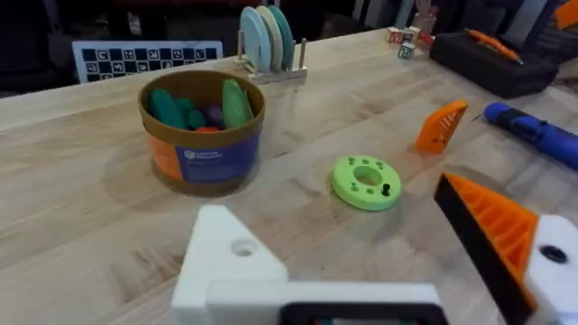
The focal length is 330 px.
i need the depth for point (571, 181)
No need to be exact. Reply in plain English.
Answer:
It's about 51 centimeters away.
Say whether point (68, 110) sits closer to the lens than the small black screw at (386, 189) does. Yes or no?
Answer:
no
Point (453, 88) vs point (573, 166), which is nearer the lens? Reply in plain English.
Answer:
Point (573, 166).
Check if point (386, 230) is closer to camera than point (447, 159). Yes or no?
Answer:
yes
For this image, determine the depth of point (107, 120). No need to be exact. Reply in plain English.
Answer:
47 centimeters from the camera.
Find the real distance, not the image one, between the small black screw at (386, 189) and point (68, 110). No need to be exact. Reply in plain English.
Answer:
Around 46 centimeters, point to point.
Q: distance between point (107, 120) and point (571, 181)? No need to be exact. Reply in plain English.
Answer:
Around 70 centimeters.
